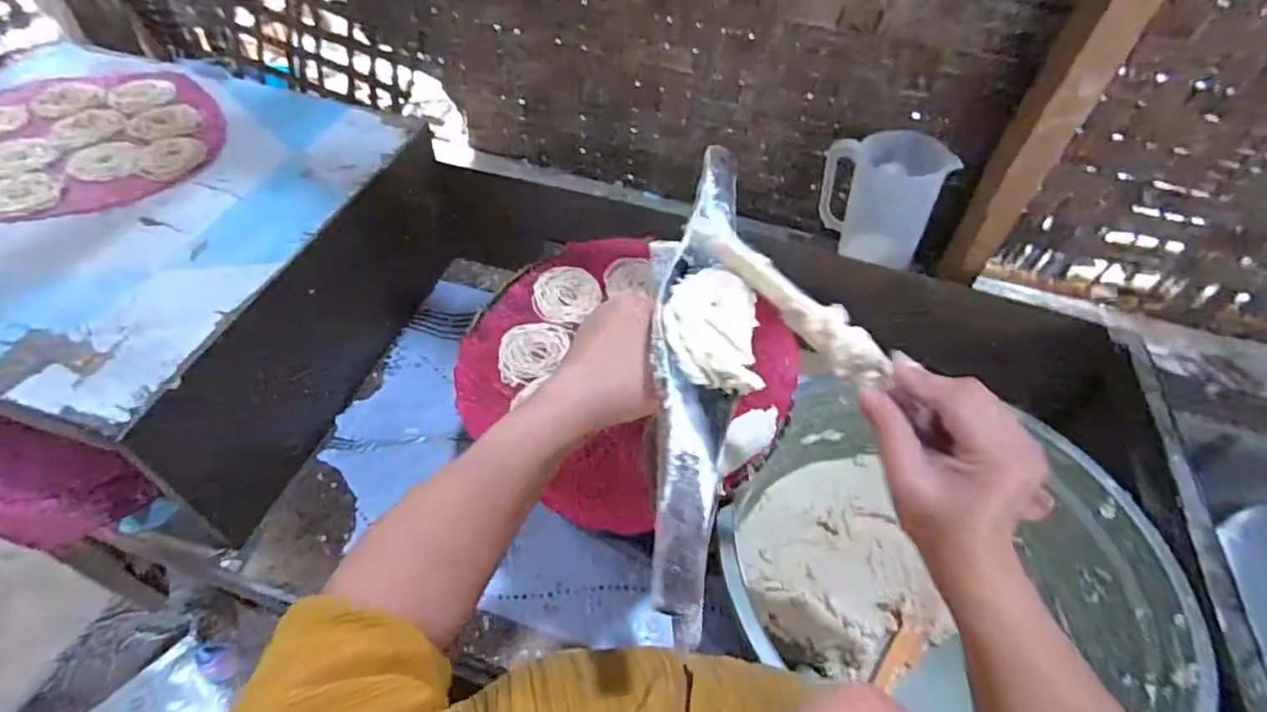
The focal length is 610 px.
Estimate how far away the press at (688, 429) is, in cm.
32.6
